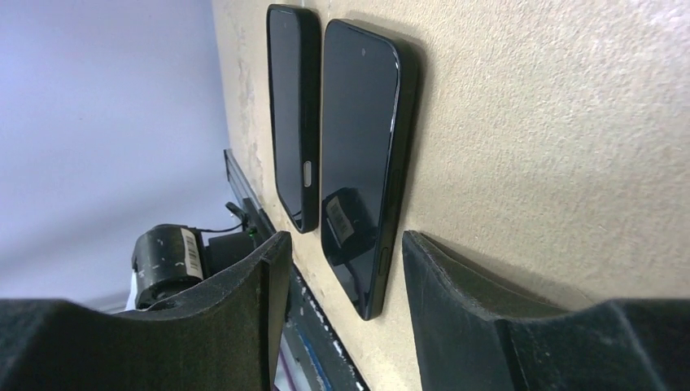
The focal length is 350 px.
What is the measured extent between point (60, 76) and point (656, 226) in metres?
0.682

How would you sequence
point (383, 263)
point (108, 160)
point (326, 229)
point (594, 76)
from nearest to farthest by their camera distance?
point (594, 76) → point (383, 263) → point (326, 229) → point (108, 160)

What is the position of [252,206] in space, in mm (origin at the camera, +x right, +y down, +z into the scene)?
(-138, 7, 494)

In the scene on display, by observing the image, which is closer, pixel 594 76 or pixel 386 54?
pixel 594 76

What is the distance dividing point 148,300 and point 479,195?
14.47 inches

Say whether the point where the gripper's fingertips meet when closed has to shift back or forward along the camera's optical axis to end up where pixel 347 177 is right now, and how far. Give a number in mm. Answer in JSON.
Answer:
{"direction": "forward", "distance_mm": 30}

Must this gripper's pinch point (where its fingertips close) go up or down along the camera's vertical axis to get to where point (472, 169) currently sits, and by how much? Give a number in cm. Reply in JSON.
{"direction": "up", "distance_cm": 2.5}

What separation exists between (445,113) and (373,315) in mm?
117

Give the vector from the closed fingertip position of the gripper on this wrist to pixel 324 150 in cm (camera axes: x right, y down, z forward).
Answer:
(-1.4, -4.4, 5.0)

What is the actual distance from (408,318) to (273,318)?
78 mm

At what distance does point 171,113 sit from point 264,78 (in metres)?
0.352

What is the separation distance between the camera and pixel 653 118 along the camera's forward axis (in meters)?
0.067

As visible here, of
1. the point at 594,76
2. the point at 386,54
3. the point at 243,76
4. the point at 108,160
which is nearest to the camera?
the point at 594,76

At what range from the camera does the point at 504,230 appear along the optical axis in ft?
0.347

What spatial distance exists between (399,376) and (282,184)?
0.167 meters

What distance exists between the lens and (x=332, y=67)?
0.170 meters

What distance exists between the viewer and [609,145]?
2.96 inches

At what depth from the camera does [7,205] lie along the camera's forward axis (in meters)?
0.548

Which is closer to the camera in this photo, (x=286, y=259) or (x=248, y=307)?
(x=248, y=307)

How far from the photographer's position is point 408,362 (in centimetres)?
17.6

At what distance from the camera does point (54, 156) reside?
54.8cm

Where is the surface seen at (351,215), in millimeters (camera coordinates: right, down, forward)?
(0, 7, 182)

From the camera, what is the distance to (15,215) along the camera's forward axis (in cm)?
55.9

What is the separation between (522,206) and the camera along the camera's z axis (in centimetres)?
9.8

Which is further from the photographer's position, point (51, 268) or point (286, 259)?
point (51, 268)

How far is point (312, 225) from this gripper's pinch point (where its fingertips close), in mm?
111

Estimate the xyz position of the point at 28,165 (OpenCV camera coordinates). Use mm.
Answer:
(-498, -55, 538)
